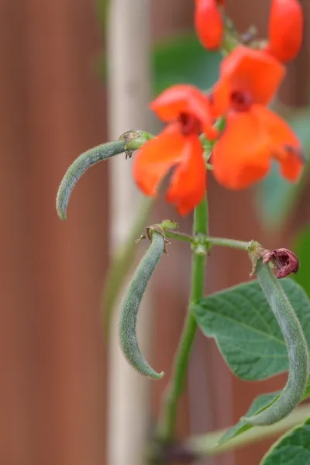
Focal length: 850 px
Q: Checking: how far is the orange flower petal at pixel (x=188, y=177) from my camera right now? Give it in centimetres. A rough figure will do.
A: about 16 cm
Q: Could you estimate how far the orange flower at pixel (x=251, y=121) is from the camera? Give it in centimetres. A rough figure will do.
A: about 16 cm
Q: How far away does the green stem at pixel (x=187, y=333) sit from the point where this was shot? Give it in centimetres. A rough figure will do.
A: about 19 cm
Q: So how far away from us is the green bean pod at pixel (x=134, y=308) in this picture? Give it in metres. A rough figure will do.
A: about 0.15 m
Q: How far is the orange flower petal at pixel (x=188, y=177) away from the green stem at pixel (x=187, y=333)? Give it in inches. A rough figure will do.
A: about 2 in
